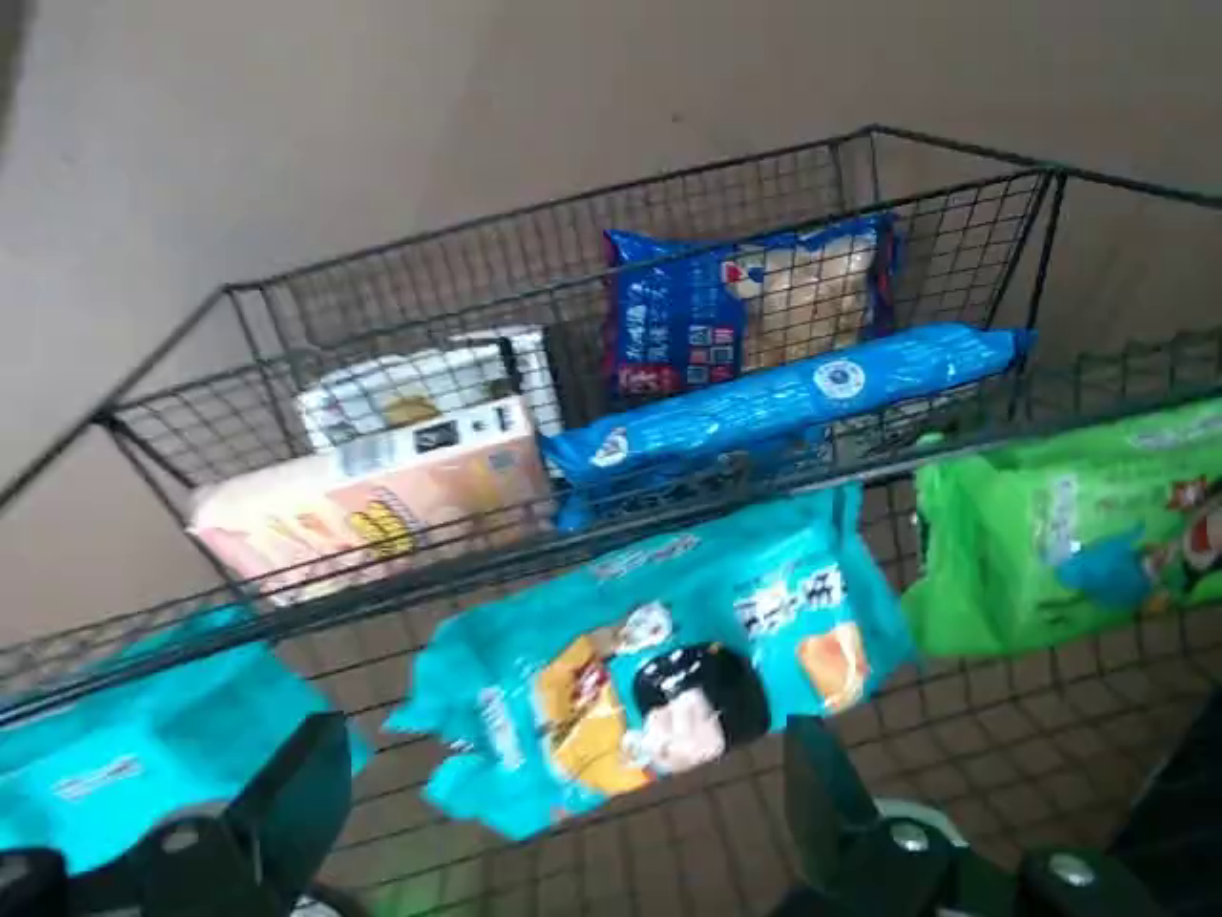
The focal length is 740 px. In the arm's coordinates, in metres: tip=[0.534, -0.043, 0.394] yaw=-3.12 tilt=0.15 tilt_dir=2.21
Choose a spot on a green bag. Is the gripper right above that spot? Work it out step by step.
Green bag: at (1075, 533)
Going straight down, the gripper lands at: (573, 720)
Offset right in the picture: about 0.105 m
Offset up in the picture: about 0.038 m
Picture right, in the arm's axes = (cos(yaw), sin(yaw)) = (cos(-3.12), sin(-3.12)) = (-1.000, -0.022)
Picture up, in the arm's axes = (-sin(yaw), cos(yaw)) = (0.022, -1.000)
Move = offset right * picture right + offset up * picture up = 0.105 * (-1.000, -0.022) + 0.038 * (0.022, -1.000) = (-0.104, -0.040) m
Target = tip + move = (0.534, -0.043) + (-0.104, -0.040) = (0.430, -0.083) m
Length of the move = sqrt((-0.104)^2 + (-0.040)^2) = 0.111 m
Lined up (within 0.02 m)? 0.111 >= 0.02, so no
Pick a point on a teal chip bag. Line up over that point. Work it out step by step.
Teal chip bag: at (579, 688)
Going straight down, the gripper lands at: (573, 720)
Offset right in the picture: about 0.001 m
Offset up in the picture: about 0.007 m
Picture right, in the arm's axes = (cos(yaw), sin(yaw)) = (cos(-3.12), sin(-3.12)) = (-1.000, -0.022)
Picture up, in the arm's axes = (-sin(yaw), cos(yaw)) = (0.022, -1.000)
Move = offset right * picture right + offset up * picture up = 0.001 * (-1.000, -0.022) + 0.007 * (0.022, -1.000) = (-0.001, -0.007) m
Target = tip + move = (0.534, -0.043) + (-0.001, -0.007) = (0.533, -0.050) m
Length of the move = sqrt((-0.001)^2 + (-0.007)^2) = 0.007 m
Lined up to begin with (within 0.02 m)? 0.007 < 0.02, so yes
